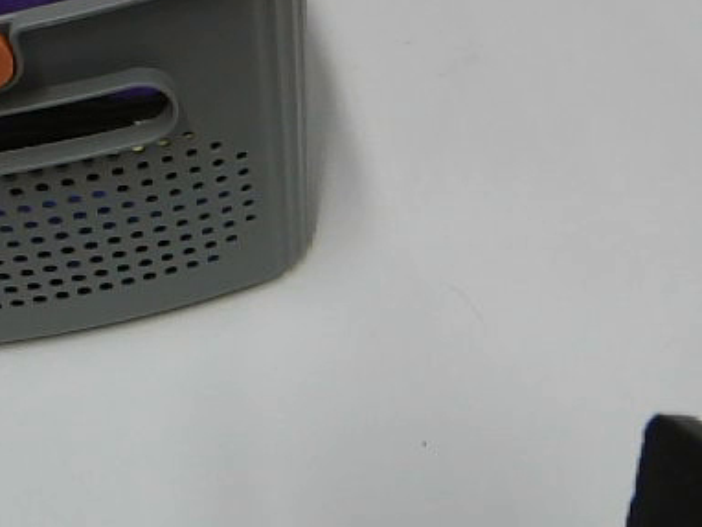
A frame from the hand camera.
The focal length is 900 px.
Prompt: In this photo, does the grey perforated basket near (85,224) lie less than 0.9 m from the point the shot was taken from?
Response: Yes.

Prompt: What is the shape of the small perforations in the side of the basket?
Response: The perforations are small ovals.

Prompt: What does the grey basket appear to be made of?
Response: Moulded plastic

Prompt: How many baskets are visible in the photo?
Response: There is one basket visible.

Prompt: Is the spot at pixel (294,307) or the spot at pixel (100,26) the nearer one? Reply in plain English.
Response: Measured from the camera, the closer of the spot at pixel (294,307) and the spot at pixel (100,26) is the spot at pixel (100,26).

